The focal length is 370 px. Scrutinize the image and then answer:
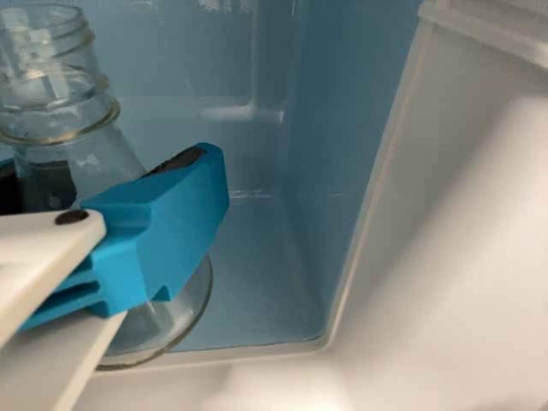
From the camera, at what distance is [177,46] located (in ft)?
0.707

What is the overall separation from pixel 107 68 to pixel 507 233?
21.4cm

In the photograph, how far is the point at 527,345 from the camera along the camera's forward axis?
88 mm

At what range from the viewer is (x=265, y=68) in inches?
9.03

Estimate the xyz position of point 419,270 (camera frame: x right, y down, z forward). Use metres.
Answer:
(0.043, 0.018, 0.107)

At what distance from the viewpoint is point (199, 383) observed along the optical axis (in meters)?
0.172

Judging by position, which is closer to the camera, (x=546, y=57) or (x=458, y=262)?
(x=546, y=57)

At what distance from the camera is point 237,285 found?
211 millimetres

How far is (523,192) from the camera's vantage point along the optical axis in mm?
77

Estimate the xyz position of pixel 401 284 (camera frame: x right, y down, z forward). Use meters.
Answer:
(0.041, 0.024, 0.116)

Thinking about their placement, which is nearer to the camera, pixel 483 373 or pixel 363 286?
pixel 483 373

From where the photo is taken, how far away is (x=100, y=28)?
0.203 metres

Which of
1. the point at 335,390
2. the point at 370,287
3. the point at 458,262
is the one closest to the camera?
the point at 458,262

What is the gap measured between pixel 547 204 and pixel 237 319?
6.04 inches

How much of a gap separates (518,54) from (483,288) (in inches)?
2.06

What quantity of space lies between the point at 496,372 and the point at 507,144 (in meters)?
0.059

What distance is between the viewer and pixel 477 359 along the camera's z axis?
9.9cm

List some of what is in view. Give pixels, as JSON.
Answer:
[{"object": "flask", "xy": [51, 120]}]
